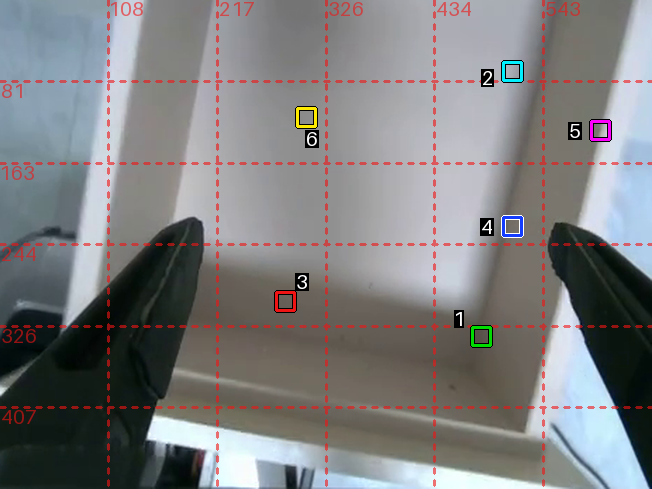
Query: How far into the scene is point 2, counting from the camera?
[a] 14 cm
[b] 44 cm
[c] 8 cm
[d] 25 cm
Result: b
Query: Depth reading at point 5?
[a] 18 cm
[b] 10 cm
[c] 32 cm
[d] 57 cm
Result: c
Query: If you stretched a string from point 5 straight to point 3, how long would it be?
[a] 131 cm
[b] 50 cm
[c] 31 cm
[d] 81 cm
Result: c
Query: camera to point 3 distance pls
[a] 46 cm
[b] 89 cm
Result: a
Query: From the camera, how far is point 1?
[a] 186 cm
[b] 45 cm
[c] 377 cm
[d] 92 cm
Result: b
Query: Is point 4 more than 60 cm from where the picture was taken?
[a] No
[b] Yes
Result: a
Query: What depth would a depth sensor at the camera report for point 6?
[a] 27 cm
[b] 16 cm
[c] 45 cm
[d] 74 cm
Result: c
